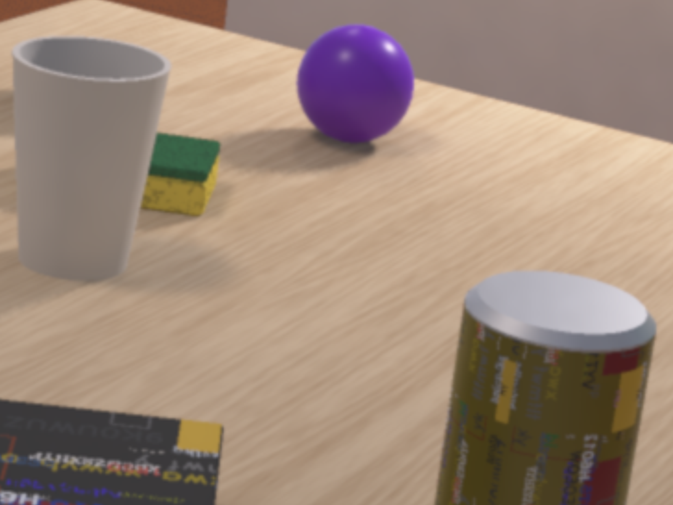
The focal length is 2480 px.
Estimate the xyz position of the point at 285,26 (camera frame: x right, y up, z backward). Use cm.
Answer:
(-3.8, 16.7, -183.9)

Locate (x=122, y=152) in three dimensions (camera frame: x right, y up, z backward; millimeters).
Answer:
(-97, 45, -1129)

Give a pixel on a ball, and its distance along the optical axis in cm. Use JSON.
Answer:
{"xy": [355, 84], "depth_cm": 136.9}

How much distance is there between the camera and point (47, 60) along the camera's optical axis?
1.17 metres

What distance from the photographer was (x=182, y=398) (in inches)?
40.77

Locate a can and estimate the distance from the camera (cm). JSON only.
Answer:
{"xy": [537, 463], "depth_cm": 82.8}

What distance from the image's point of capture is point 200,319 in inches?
44.22

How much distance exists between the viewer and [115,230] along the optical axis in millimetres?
1147

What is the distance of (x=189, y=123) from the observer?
1.41m

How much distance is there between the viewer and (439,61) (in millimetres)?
1789

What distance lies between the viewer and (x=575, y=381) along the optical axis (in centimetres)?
81.8

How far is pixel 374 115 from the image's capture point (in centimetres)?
137.7
